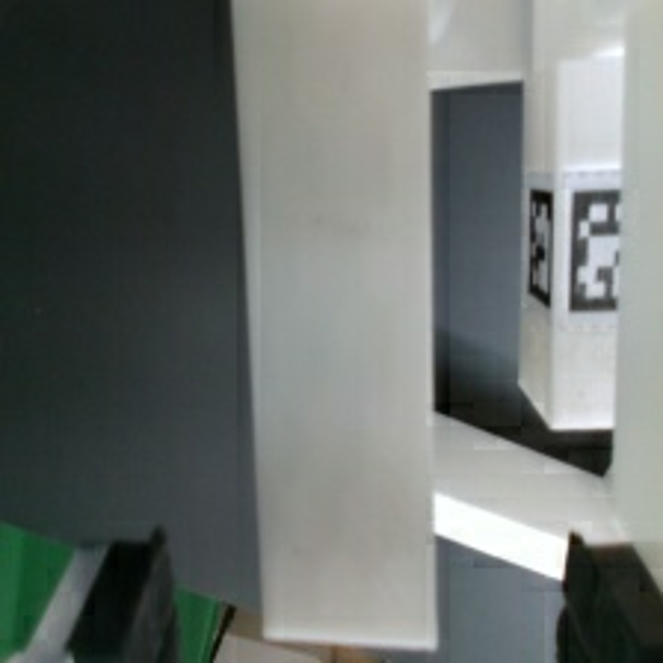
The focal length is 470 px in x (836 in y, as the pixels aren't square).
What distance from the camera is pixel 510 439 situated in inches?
10.22

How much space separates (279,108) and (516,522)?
0.696 feet

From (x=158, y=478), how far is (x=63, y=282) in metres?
0.095

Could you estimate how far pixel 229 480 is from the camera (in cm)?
29.8

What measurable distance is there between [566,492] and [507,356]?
0.065m

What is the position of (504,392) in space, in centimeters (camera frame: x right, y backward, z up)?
(8.8, -24.5, -1.9)

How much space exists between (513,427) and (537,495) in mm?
24

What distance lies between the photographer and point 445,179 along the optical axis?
0.203m

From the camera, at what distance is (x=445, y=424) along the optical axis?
0.252m

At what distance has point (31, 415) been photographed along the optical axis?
0.954 feet

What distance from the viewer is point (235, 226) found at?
0.714ft

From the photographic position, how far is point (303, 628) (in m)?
0.091

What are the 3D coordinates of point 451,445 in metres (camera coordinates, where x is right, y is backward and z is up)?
(0.061, -0.248, -0.036)

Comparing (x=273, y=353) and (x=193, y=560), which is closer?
(x=273, y=353)

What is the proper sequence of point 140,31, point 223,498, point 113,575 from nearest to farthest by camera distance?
point 113,575, point 140,31, point 223,498

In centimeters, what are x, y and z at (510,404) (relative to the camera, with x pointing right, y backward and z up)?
(9.2, -24.8, -2.3)

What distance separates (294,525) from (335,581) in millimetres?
10

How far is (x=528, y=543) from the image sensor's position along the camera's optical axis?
0.824 ft

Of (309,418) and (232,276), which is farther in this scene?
(232,276)

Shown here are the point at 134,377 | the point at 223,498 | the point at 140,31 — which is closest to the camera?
the point at 140,31

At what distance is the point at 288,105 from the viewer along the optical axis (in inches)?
3.02

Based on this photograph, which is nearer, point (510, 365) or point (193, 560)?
point (510, 365)

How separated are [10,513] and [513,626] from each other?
14.51 inches
